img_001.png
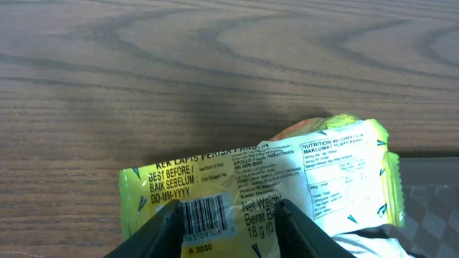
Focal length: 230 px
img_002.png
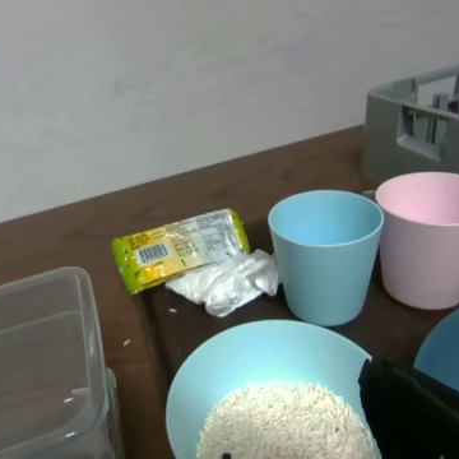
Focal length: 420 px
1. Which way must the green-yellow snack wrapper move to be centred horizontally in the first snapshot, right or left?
left
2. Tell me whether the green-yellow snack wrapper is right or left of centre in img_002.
left
